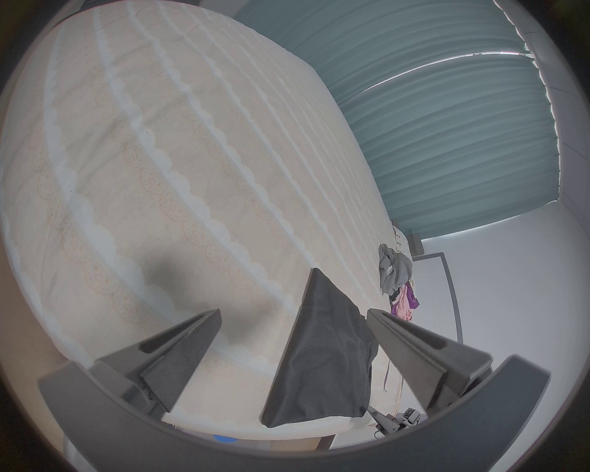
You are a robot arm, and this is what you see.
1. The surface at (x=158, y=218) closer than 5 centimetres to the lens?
no
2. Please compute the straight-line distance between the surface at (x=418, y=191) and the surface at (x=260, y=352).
My estimate is 1861 millimetres.
